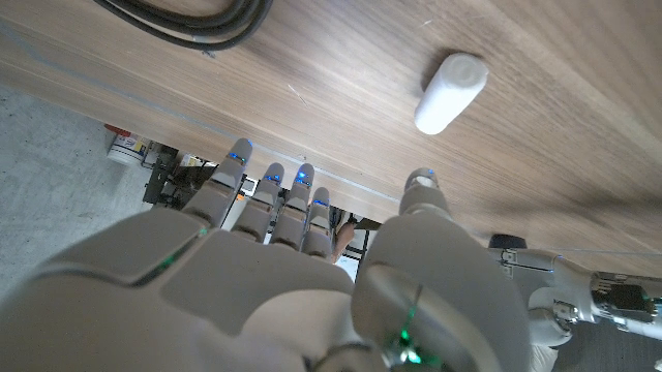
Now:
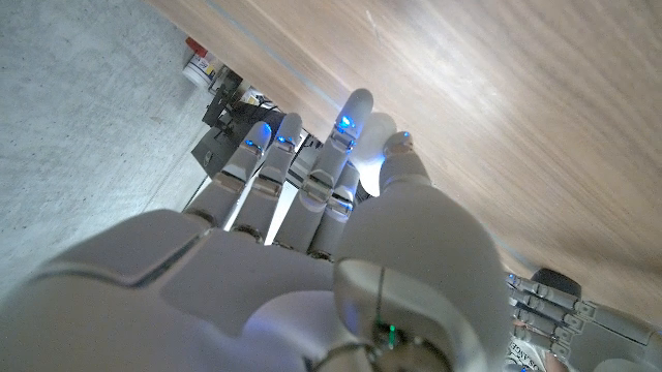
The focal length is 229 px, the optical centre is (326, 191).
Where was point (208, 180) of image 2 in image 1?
hidden
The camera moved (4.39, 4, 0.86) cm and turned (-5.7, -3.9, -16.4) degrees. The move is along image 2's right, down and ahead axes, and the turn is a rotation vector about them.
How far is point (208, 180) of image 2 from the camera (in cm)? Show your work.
Same point in image 1: hidden, so can't triangulate
Estimated depth ≈ 223.3 cm
